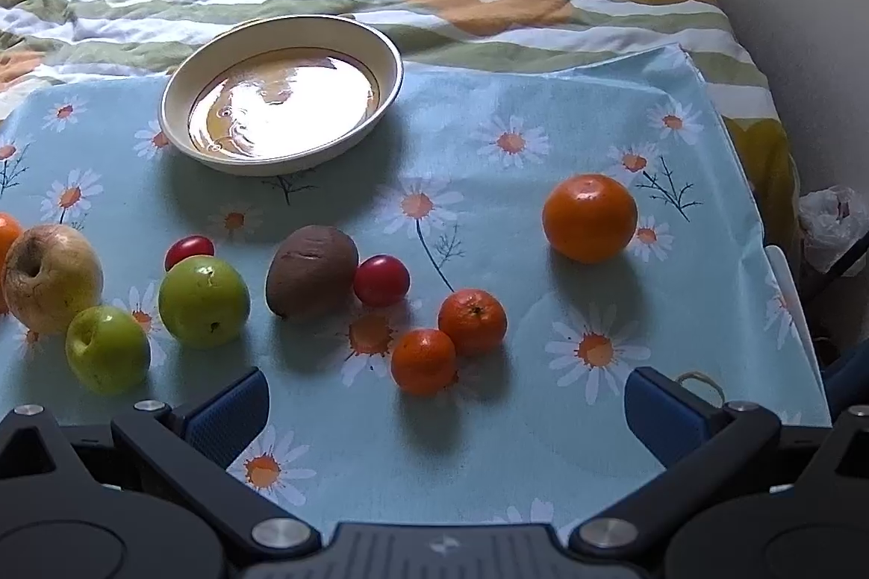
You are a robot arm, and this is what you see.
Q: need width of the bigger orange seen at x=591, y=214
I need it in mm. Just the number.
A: 60
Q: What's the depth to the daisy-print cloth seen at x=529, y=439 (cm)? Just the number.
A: 28.7
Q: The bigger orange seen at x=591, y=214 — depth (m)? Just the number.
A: 0.331
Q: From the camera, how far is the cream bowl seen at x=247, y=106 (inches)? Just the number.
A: 17.3
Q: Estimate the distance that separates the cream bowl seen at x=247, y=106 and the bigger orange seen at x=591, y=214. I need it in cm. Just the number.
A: 29.2
